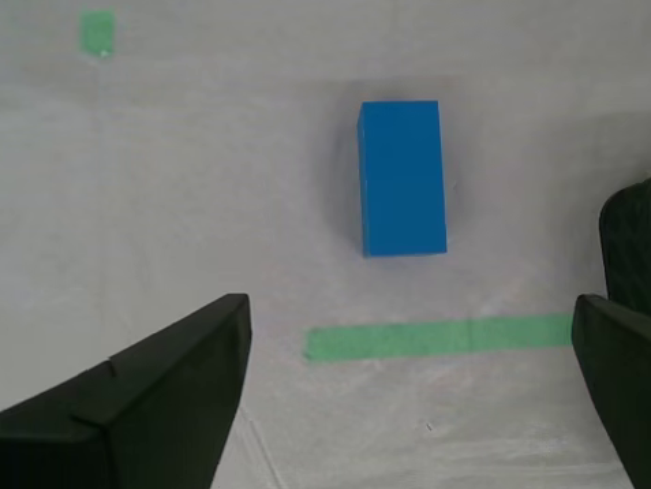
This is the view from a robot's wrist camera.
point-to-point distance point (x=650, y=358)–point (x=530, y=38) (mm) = 281
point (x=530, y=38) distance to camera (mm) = 310
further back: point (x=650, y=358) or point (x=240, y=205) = point (x=240, y=205)
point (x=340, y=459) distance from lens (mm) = 292
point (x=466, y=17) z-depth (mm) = 310
